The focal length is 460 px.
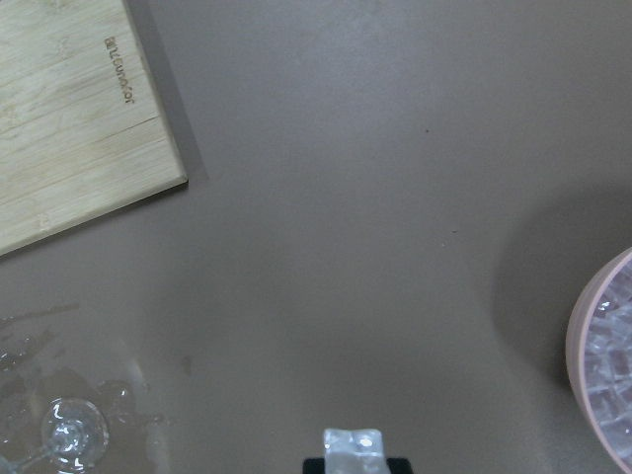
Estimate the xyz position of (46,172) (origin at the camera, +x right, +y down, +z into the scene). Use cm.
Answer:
(-26.0, -6.1, 43.9)

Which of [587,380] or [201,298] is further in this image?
[201,298]

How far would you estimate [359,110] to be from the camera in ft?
1.399

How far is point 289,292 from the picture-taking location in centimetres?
42.4

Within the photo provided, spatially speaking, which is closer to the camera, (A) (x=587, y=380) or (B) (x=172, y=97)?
(A) (x=587, y=380)

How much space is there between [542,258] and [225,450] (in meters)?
0.335

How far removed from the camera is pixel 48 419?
17.40 inches

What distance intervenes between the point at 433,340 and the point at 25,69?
18.47 inches

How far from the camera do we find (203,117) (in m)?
0.443

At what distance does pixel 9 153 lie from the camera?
444 mm

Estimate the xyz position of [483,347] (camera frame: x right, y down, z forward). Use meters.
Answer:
(0.147, 0.098, 0.403)

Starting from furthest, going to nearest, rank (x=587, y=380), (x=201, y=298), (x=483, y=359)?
(x=201, y=298), (x=483, y=359), (x=587, y=380)

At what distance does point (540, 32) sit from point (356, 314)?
1.003 ft

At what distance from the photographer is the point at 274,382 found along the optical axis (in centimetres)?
42.1

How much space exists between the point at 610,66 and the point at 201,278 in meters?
0.418

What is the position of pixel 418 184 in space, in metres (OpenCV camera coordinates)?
(0.092, -0.047, 0.417)

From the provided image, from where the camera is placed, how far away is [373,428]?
0.409m

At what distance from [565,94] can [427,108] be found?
0.399ft

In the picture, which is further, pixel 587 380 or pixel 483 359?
pixel 483 359

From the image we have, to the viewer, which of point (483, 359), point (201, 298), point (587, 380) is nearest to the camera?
point (587, 380)

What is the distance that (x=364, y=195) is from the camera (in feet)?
1.384

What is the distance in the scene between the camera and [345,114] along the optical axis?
1.404 feet

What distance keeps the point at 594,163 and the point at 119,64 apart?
1.463ft
